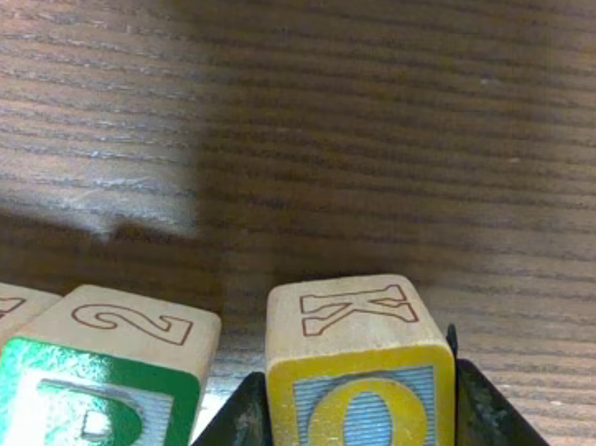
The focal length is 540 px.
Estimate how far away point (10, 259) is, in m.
0.11
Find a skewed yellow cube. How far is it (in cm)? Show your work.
Location: (359, 356)
Edge pixels: (269, 396), (453, 383)
Apparent size = √((453 − 269)² + (396 − 383)²) = 184 px
Actual size ≈ 3.0 cm
Distance from the camera = focal length × actual size ÷ apparent size = 540 × 3.0 ÷ 184 = 8.8 cm
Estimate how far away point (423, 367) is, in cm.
8.7
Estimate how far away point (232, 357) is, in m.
0.11
